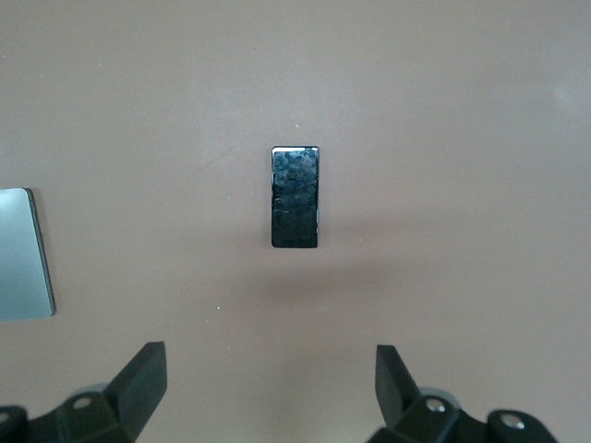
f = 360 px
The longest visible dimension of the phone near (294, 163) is 0.16 meters.
